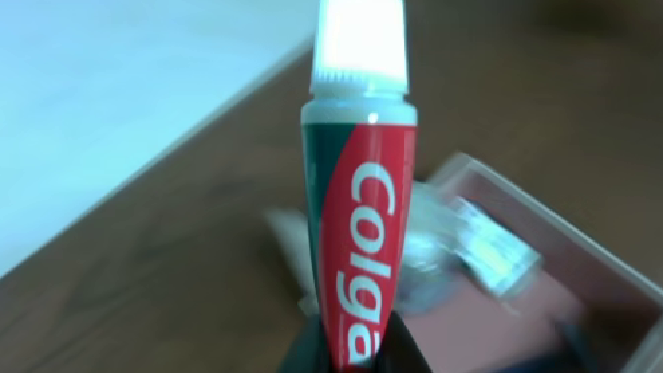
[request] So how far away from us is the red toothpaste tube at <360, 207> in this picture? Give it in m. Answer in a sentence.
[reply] Along the camera's viewing axis, the red toothpaste tube at <360, 207> is 0.070 m out.
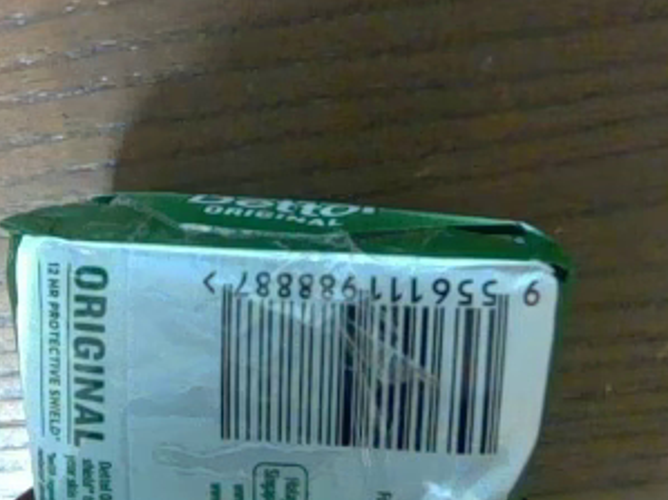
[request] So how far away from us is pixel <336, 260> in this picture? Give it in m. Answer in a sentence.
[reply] Along the camera's viewing axis, pixel <336, 260> is 0.063 m out.
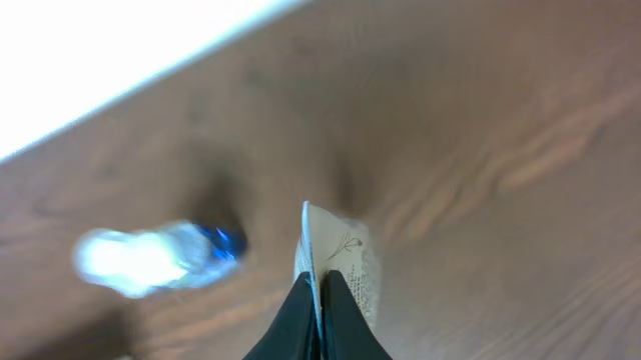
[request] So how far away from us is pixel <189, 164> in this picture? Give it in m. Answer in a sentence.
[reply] Along the camera's viewing axis, pixel <189, 164> is 0.409 m out.
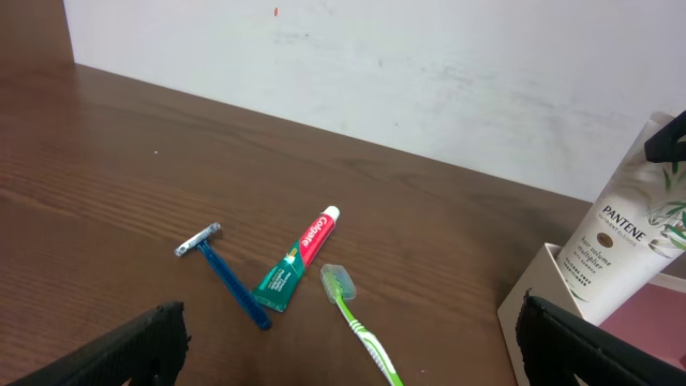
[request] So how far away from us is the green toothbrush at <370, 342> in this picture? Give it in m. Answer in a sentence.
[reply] Along the camera's viewing axis, the green toothbrush at <370, 342> is 0.273 m out.
